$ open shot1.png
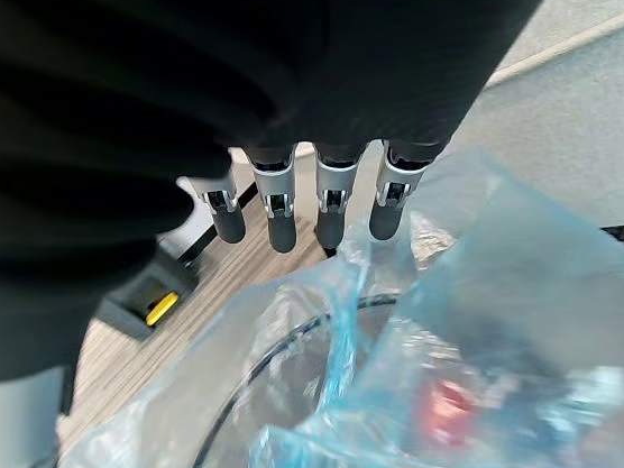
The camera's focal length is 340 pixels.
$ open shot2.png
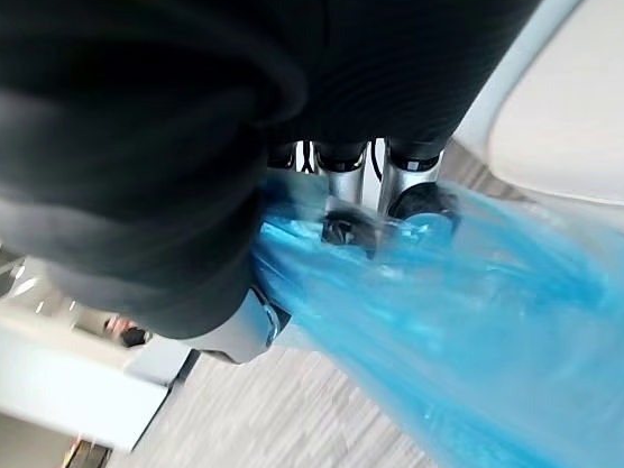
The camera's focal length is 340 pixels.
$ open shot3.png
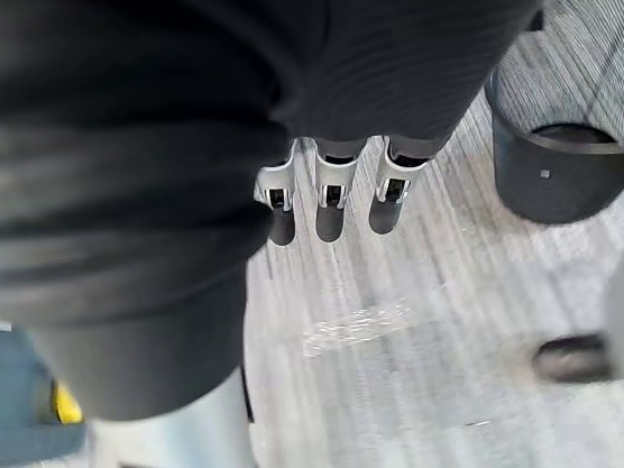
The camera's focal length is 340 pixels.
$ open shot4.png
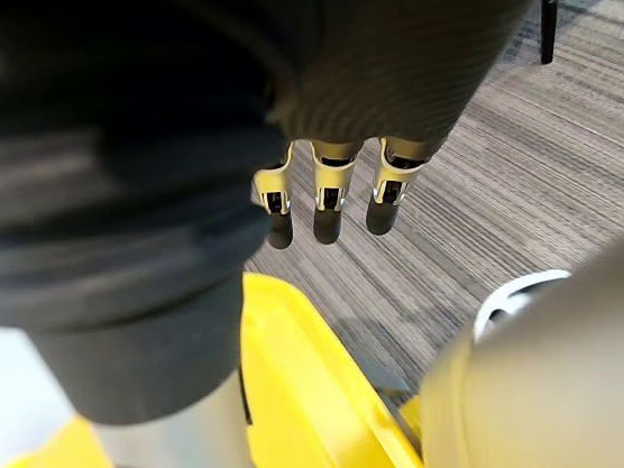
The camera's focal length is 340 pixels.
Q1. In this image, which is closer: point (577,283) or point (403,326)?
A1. Point (577,283)

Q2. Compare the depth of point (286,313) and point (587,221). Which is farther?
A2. Point (587,221)

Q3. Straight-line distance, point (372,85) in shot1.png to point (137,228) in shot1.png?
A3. 51 mm

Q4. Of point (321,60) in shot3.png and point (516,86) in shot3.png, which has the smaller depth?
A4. Point (321,60) in shot3.png

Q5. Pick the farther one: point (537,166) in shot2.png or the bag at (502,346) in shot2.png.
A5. Point (537,166) in shot2.png

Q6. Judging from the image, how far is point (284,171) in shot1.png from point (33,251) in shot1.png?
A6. 88 mm

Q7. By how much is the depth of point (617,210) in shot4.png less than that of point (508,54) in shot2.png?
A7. 150 mm

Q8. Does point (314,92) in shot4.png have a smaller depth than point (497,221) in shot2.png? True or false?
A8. True

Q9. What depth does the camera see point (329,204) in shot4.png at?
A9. 159 mm

